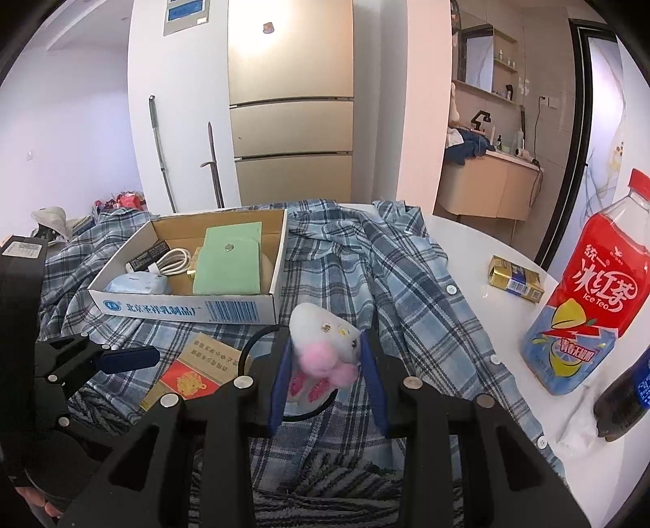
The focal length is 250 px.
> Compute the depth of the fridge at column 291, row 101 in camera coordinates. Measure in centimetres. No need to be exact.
84cm.
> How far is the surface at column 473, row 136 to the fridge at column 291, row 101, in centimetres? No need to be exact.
92cm.
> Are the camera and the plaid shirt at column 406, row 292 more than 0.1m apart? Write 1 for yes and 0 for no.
1
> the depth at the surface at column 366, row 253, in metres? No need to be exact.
0.31m.
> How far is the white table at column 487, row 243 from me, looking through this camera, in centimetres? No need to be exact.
37cm.
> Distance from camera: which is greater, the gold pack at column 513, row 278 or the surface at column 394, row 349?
The gold pack at column 513, row 278.
